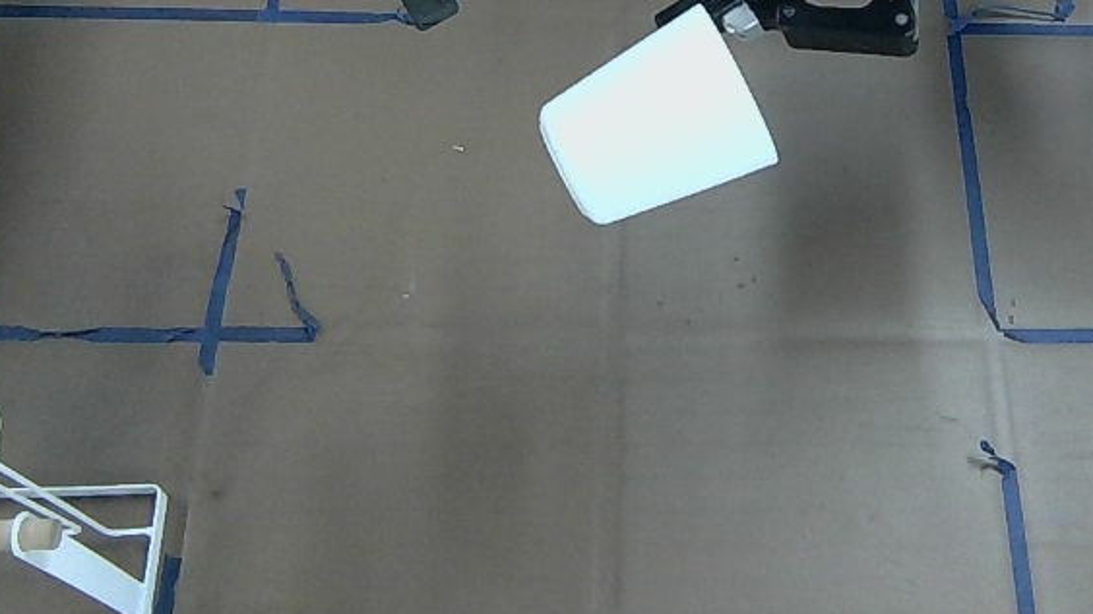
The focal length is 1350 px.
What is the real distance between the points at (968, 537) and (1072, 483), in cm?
7.7
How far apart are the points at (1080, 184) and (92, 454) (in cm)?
64.9
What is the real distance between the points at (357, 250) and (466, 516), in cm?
19.0
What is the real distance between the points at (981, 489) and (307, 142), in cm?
49.3
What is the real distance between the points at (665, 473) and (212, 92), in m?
0.413
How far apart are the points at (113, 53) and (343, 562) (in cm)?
40.3
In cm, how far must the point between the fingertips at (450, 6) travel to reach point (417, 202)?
31.8
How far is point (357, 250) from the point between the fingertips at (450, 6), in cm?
32.4
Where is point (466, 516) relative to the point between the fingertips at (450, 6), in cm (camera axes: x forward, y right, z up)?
19.1, -3.0, -28.1
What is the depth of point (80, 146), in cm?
90.2
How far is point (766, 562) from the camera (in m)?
0.788
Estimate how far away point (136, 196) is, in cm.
88.7
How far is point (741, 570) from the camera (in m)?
0.784
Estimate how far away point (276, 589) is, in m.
0.767
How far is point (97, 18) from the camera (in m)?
0.950
